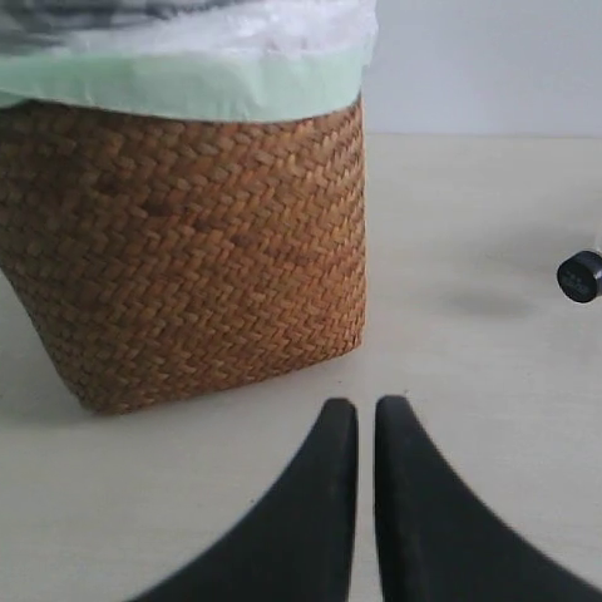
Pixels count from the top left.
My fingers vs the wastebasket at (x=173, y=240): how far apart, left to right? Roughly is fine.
Maybe 3 inches left.
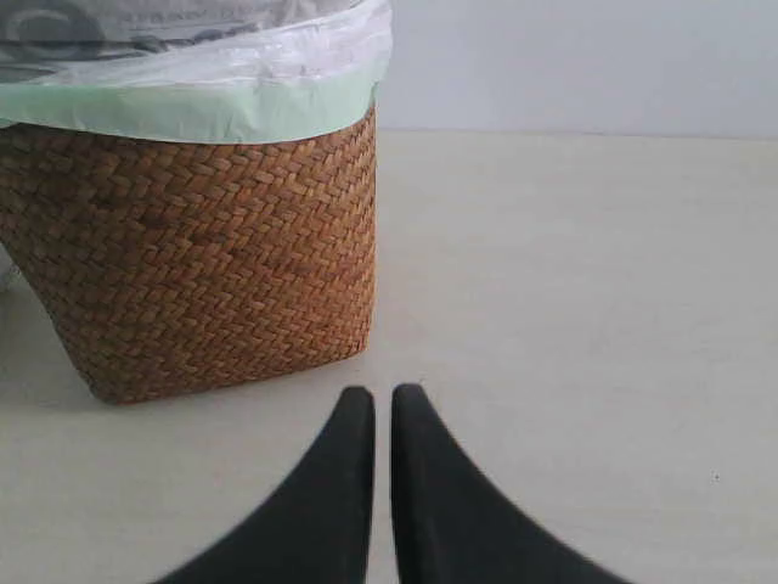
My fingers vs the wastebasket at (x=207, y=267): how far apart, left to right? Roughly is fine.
Maybe 3 inches left.
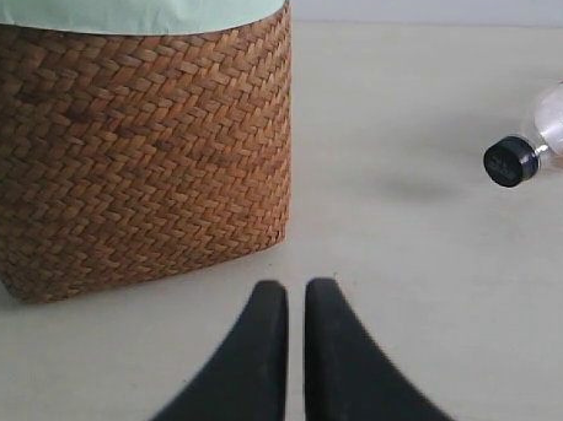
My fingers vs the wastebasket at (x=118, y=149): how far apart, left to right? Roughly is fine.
Maybe 3 inches left.
